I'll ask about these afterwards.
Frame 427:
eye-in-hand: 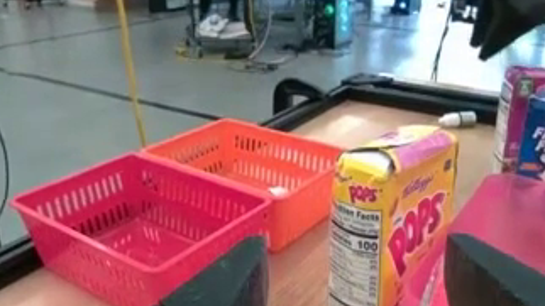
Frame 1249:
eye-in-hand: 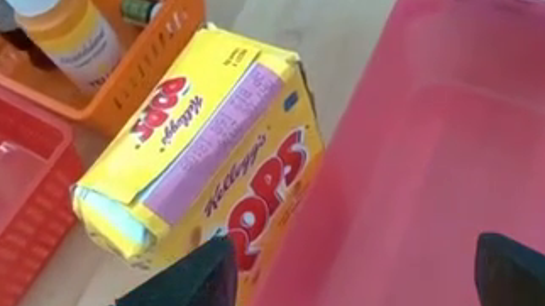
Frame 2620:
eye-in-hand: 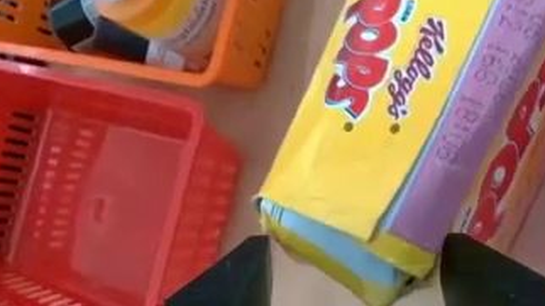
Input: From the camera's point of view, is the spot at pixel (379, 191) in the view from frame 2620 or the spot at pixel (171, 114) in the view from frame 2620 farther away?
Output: the spot at pixel (171, 114) in the view from frame 2620
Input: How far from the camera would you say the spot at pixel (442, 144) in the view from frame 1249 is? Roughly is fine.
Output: 0.3 meters
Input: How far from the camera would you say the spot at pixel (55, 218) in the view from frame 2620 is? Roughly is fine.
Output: 0.3 meters
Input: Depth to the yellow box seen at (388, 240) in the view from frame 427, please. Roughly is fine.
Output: 0.3 meters
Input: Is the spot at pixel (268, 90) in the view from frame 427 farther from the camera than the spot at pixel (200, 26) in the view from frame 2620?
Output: yes
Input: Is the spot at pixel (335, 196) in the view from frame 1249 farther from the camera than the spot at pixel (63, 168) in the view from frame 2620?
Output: no
